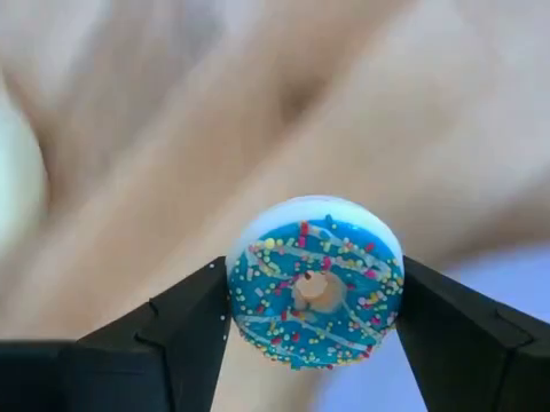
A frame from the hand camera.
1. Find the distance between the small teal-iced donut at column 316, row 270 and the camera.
approximately 3.4 inches
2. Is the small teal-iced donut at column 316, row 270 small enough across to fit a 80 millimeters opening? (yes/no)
yes
